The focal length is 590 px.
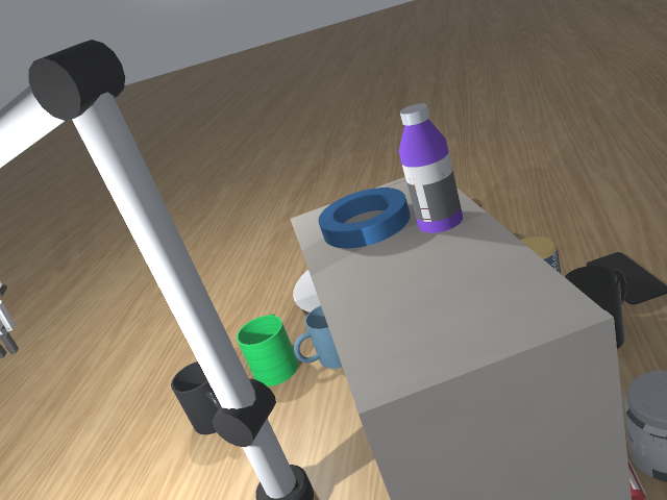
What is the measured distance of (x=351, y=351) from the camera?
0.544 metres

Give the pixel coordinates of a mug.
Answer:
(196, 399)

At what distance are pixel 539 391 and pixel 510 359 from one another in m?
0.047

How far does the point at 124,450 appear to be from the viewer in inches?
39.28

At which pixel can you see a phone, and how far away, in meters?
(635, 278), 0.979 meters

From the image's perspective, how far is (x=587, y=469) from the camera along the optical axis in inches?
21.65

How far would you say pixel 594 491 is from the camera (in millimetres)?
565

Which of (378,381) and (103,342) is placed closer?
(378,381)

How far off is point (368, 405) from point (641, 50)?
6.585 ft

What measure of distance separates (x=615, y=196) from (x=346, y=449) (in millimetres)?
795

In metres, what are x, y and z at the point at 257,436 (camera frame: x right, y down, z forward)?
(-0.092, 0.227, 0.721)

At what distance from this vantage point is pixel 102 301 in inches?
60.66

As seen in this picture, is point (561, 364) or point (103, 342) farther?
point (103, 342)

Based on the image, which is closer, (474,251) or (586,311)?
(586,311)

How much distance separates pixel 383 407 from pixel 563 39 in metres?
2.373

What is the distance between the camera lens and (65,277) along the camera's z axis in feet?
5.796

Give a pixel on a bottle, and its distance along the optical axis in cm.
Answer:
(428,172), 65.4 cm

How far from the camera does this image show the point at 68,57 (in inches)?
20.13

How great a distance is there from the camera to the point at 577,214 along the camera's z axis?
48.15 inches

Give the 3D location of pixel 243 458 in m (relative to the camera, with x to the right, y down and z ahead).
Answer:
(-0.136, 0.316, 0.899)
